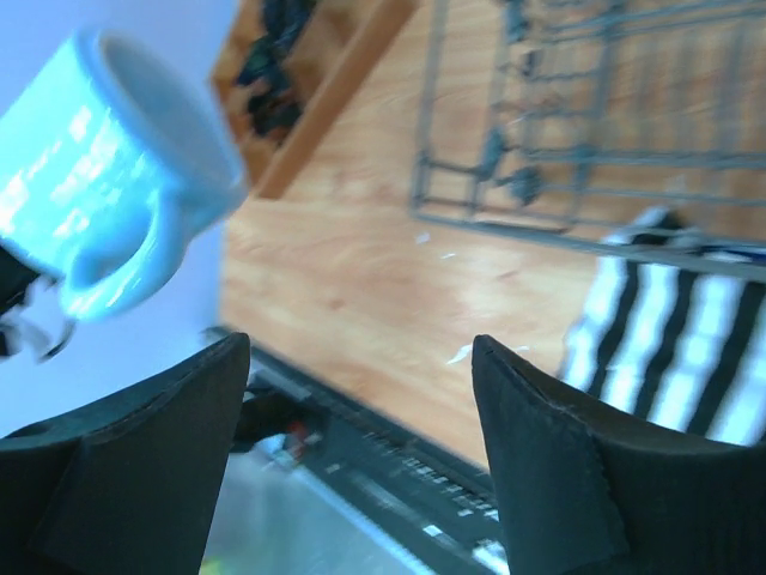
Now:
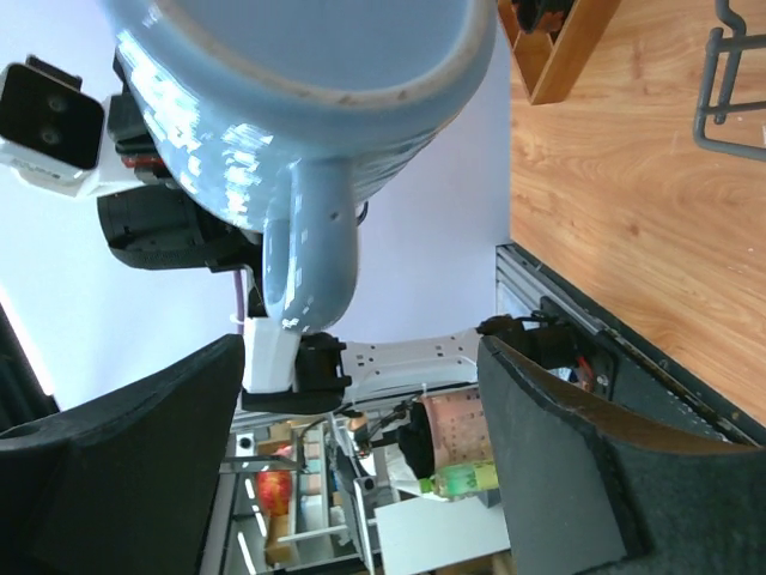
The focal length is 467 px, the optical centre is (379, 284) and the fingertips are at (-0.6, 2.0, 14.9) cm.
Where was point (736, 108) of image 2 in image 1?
[431, 200]
